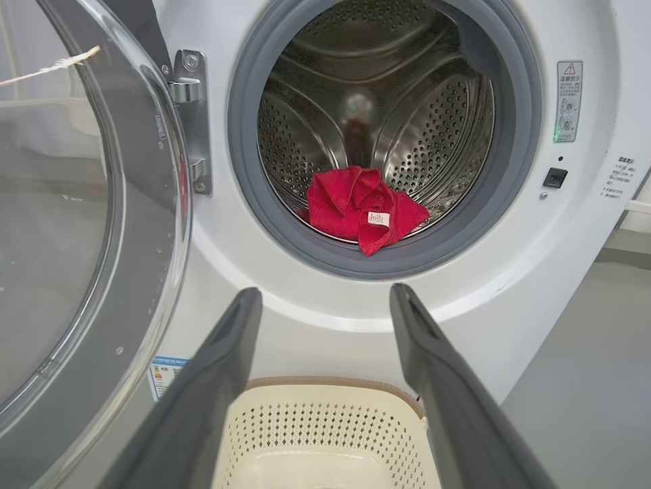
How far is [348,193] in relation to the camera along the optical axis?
0.451 m

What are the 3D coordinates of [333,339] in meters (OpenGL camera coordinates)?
(0.011, -0.128, -0.444)

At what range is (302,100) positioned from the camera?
588 millimetres

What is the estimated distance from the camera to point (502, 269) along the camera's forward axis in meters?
0.403

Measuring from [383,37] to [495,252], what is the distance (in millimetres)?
393

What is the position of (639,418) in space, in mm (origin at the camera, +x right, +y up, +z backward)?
(619, -345, -603)

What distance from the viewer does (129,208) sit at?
22.5 centimetres

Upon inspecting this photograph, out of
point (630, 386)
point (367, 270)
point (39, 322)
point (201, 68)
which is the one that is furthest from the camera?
point (630, 386)

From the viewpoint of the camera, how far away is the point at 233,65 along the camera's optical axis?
29.4 cm

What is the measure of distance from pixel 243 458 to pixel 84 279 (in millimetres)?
372

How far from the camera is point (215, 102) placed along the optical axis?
30.8 centimetres

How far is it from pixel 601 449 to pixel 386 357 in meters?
0.453

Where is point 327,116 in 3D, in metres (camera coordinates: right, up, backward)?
(0.006, 0.241, -0.613)

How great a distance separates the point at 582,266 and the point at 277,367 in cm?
41.7

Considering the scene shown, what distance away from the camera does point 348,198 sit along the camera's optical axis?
1.484 ft

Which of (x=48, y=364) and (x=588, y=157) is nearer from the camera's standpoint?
(x=48, y=364)

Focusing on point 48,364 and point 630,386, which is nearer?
point 48,364

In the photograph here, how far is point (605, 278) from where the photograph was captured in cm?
106.5

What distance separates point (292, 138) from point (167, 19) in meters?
0.358

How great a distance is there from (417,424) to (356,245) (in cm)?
24.7

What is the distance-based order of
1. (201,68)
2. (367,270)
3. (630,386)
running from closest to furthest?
(201,68) → (367,270) → (630,386)

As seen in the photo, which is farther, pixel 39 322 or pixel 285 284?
pixel 285 284

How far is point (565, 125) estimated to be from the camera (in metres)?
0.317
